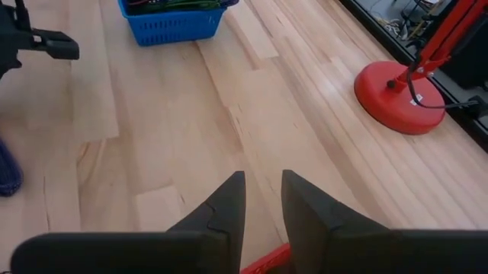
what sideways move puts the gripper in line with the red basket at x=277, y=258? -> 0.018 m right
Measure the sideways offset of the blue basket at x=163, y=27 from the jaws. -> 0.127 m left
For this image, determine the depth of the red basket at x=277, y=258. -> 0.201 m
Determine the axial distance between the fingertips and the blue basket at x=163, y=27. -> 0.298 m
Along the gripper frame's vertical axis, how far is the blue basket at x=163, y=27 from where the gripper points? -> 0.081 m up
